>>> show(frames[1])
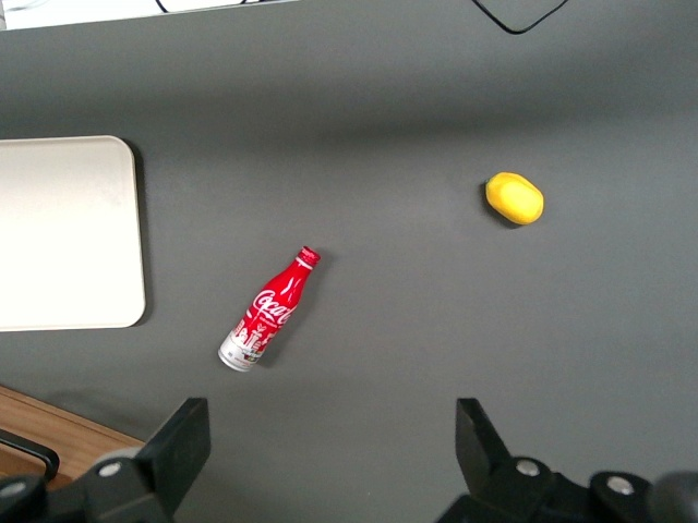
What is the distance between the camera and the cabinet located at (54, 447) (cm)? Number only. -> 54.4
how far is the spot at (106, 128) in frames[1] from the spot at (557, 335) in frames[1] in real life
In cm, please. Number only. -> 69.4
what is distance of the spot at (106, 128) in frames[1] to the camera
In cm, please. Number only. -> 57.4
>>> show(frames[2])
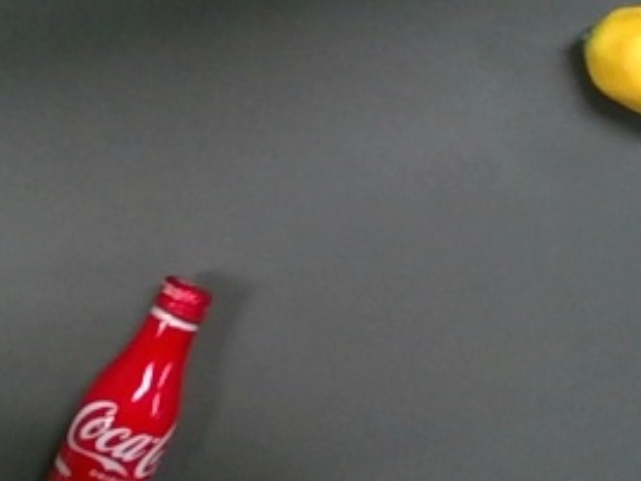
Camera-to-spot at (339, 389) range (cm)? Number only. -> 52.8
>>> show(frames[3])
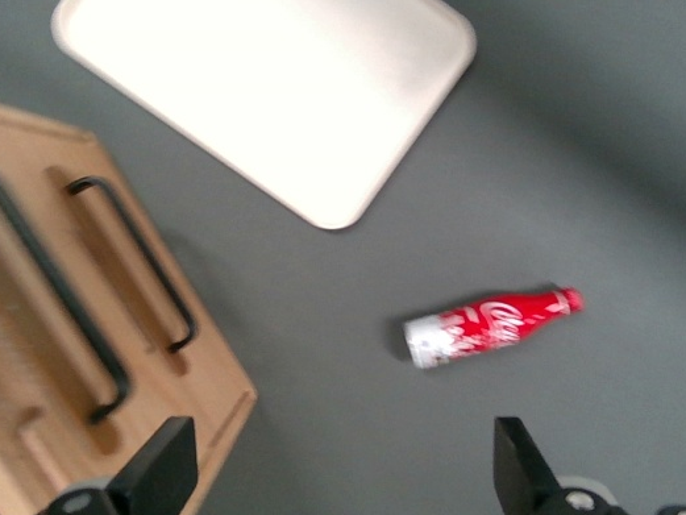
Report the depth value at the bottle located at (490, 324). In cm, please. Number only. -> 52.5
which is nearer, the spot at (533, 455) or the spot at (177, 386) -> spot at (533, 455)
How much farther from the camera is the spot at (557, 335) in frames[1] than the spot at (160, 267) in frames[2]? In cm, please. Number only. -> 7.9
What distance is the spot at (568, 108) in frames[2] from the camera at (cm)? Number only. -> 52.1
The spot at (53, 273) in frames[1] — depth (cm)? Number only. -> 59.6
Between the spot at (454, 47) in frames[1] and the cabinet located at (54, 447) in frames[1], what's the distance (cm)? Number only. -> 74.7
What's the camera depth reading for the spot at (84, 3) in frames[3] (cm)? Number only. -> 54.4
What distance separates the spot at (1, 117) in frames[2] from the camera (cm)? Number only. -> 50.4
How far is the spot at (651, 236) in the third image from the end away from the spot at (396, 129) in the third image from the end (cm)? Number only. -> 38.6
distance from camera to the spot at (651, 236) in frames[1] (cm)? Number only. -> 58.1
